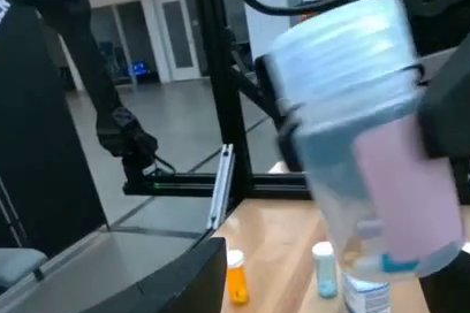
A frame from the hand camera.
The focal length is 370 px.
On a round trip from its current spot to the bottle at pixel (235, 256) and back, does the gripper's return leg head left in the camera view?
no
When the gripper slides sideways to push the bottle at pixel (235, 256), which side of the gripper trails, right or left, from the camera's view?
right
